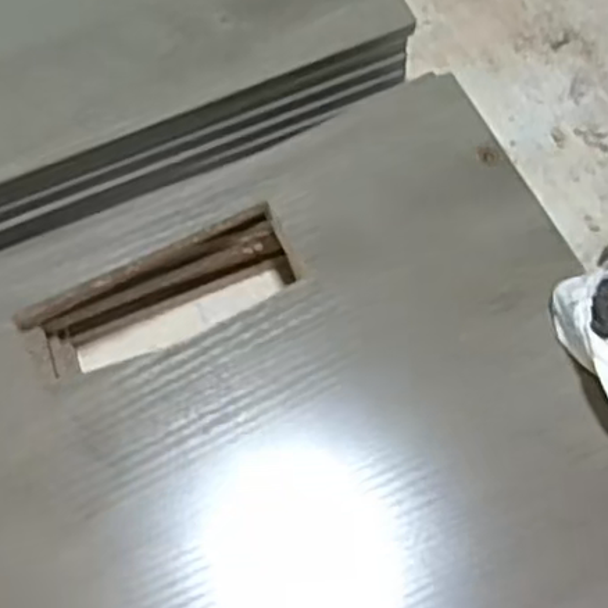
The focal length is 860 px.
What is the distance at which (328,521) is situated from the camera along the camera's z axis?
1.254 ft

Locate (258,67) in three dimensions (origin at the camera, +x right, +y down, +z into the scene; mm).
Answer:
(-25, -129, 481)

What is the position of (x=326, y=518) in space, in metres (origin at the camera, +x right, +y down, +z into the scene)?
(0.010, 0.097, 0.382)

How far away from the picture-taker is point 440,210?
0.432m

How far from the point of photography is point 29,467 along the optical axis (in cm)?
38.2

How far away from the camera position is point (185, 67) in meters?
0.482

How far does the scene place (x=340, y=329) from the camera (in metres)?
0.411

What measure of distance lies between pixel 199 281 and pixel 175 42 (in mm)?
134

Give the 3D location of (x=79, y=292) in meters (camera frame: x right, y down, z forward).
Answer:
(-0.110, -0.005, 0.421)

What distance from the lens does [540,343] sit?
408 millimetres

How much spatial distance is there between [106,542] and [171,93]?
0.244 m

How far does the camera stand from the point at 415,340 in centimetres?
40.8

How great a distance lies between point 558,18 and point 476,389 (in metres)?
0.314

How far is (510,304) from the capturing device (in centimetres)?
41.7

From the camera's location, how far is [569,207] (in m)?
0.537
